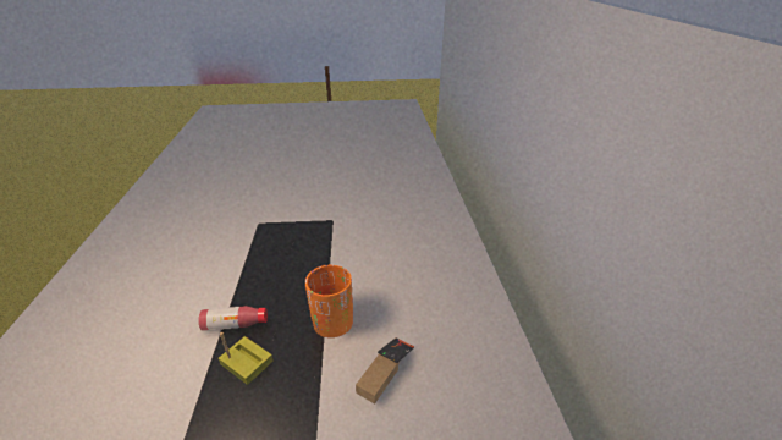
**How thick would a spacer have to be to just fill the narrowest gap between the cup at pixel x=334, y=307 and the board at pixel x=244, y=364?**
99 millimetres

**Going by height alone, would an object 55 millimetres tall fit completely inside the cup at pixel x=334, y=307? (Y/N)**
Y

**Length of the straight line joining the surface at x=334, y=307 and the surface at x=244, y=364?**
192 millimetres

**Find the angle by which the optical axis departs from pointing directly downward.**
56°

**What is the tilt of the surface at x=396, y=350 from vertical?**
66°

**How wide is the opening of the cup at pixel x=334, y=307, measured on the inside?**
83 millimetres

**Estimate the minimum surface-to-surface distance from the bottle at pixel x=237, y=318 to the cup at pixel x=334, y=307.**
95 millimetres

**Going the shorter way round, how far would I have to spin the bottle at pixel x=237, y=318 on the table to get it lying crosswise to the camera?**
6°

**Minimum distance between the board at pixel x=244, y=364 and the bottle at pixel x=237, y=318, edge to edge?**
30 millimetres

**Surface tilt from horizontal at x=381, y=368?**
0°

